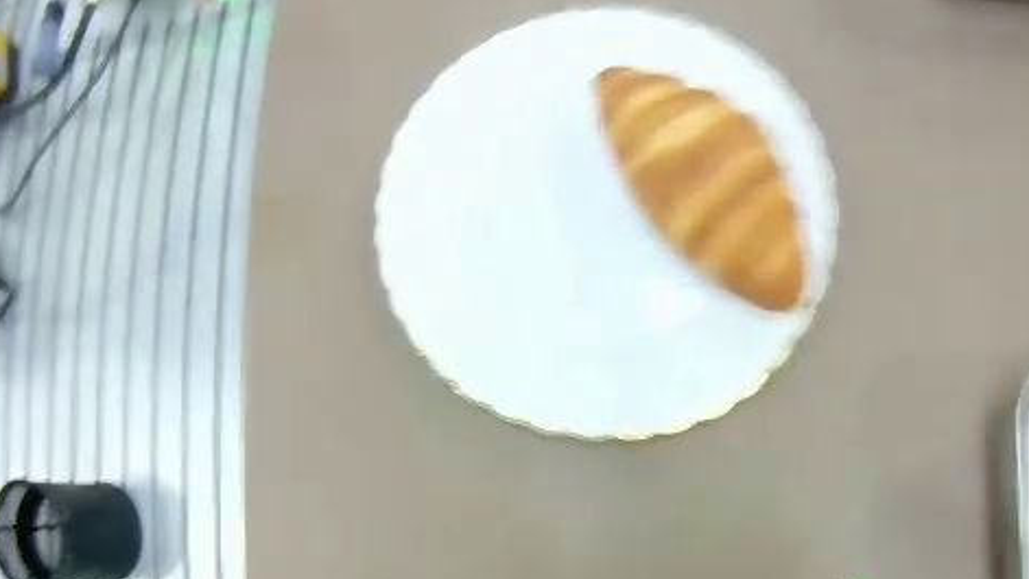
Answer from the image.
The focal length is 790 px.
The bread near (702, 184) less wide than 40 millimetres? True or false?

false

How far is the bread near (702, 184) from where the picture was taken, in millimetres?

Estimated at 335 millimetres.

